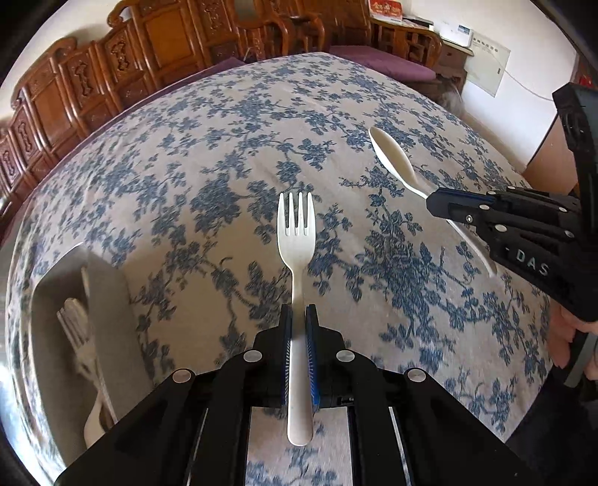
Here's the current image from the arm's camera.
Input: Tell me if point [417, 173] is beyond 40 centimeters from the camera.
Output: Nope.
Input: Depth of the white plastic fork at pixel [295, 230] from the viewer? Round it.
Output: 15 centimeters.
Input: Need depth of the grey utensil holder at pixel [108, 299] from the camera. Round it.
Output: 13 centimeters.
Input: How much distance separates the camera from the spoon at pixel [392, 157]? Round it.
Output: 17 centimeters.
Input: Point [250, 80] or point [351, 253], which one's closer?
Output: Point [351, 253].
